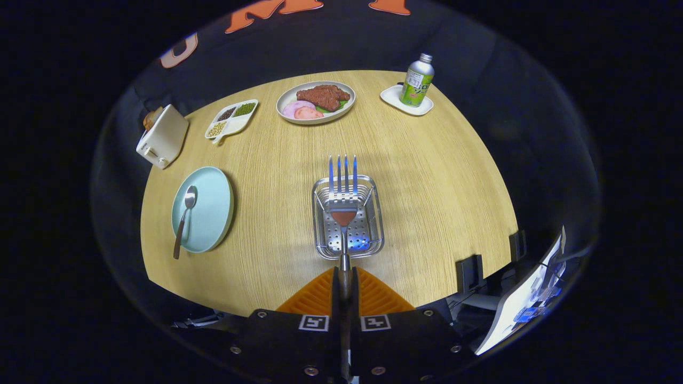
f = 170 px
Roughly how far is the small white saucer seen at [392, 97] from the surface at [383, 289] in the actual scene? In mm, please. ~501 mm
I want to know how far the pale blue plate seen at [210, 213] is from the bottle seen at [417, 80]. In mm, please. ~579 mm
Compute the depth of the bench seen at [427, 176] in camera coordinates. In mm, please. ~318 mm
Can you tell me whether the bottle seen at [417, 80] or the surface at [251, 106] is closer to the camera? the bottle seen at [417, 80]
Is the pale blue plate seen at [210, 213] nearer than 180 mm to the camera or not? no
